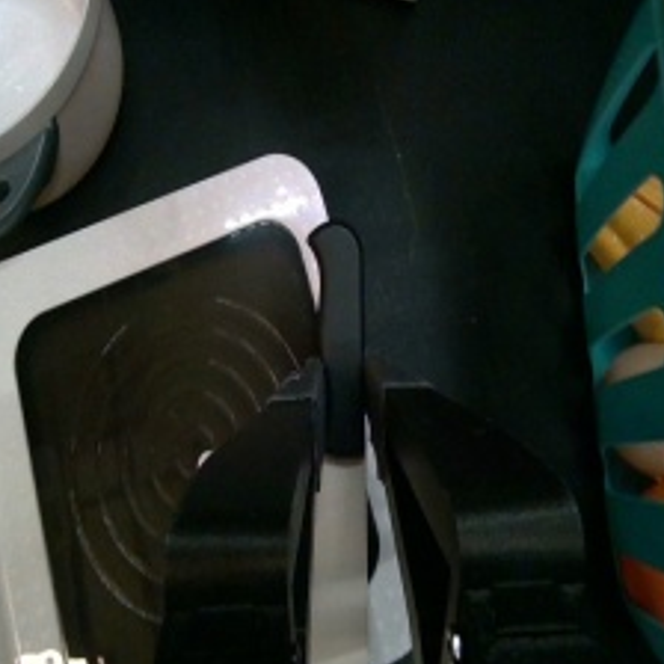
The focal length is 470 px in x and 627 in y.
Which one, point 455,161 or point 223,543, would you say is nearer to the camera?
point 223,543

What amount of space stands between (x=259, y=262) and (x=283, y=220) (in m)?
0.017

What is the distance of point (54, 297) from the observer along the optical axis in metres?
0.182

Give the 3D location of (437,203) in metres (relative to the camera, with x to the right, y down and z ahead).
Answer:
(0.050, -0.046, 0.222)

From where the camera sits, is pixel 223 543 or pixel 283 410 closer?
pixel 223 543

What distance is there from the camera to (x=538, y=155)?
0.760 feet

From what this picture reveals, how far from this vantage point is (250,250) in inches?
7.68

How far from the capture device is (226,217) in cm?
19.5

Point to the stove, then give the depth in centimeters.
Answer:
[179, 226], 19.3 centimeters

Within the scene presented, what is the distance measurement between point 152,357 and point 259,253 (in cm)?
5.4

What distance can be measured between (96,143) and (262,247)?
0.273 ft

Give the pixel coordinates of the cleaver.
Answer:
(342, 315)

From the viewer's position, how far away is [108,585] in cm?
16.9

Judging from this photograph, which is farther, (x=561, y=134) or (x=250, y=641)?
(x=561, y=134)

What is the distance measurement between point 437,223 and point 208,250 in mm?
105

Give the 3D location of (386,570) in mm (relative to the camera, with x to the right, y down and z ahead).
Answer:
(20, 67, 174)

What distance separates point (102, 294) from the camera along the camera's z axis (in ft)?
0.612

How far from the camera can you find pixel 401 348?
20.6 cm

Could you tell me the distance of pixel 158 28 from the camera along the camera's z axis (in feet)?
0.759
